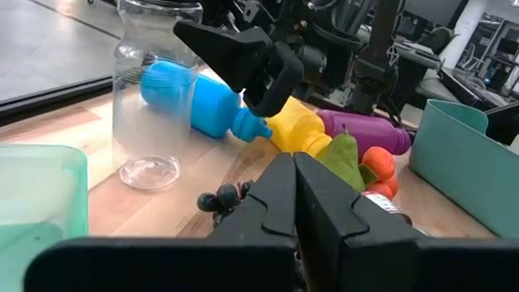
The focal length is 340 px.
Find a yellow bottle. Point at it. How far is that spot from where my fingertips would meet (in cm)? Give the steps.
Where the fingertips would meet: pixel (294, 164), depth ≈ 11.0 cm
Yellow bottle: pixel (298, 127), depth ≈ 46.9 cm
Ahead = object depth - fingertip depth = 46.9 - 11.0 = 35.9 cm
Right of the fingertips ≈ 3.8 cm
Down from the fingertips ≈ 1.1 cm
Total distance = √(ahead² + right² + down²) = √(35.9² + 3.8² + 1.1²) = 36.1 cm
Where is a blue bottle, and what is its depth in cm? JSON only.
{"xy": [218, 113], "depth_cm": 46.3}
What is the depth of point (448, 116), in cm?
54.2
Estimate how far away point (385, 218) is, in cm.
6.5
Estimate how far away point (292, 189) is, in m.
0.079
